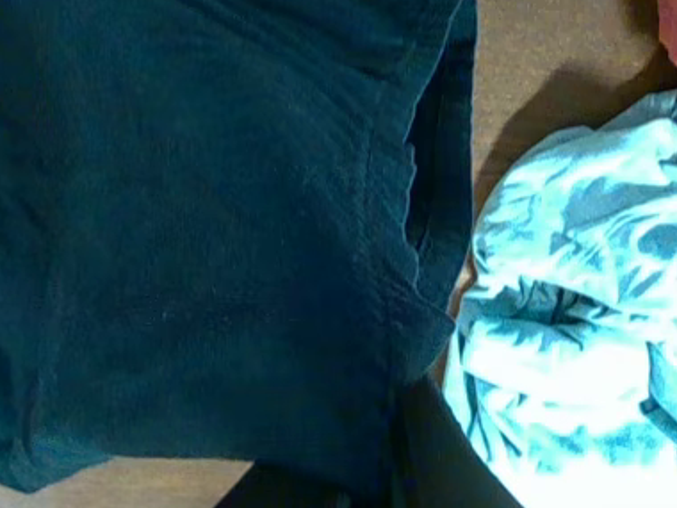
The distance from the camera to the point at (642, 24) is 359 mm.
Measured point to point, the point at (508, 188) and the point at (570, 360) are 107 mm apart.
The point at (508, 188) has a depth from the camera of 345 mm.
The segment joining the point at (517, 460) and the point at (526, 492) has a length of 22 mm.
